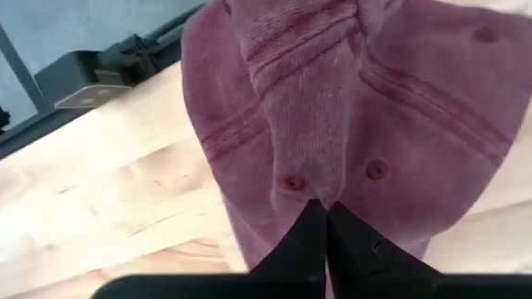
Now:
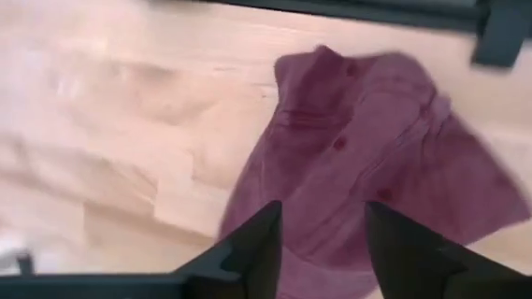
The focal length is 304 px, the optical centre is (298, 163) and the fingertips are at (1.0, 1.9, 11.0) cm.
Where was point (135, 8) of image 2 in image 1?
[112, 113]
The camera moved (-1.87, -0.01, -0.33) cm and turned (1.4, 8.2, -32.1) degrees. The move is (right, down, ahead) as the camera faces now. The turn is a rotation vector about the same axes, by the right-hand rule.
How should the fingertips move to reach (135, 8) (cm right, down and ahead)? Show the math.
In image 1: (112, 113)
Lens distortion: small
With the camera's turn undone = (112, 113) rotated by (-1.4, -8.2, 32.1) degrees = (111, 5)
Shift in x = 111 - 135 = -24 px
Pixels from centre = 111 - 298 = -187 px
Depth = (focal length * move right - pixels from centre * move ahead) / shift = (304 * (-1.87) - (-187) * (-0.33)) / (-24) = (-568.48 - 61.71) / (-24) = -630.19 / (-24) = 26.3 cm
Right of the camera: about -14.4 cm
Down from the camera: about -13.6 cm
Offset = (right, down, depth) - fingertips = (-14.4, -13.6, 26.3) - (1.0, 1.9, 11.0) = (-15.4, -15.5, 15.3) cm
Between the fingers? no
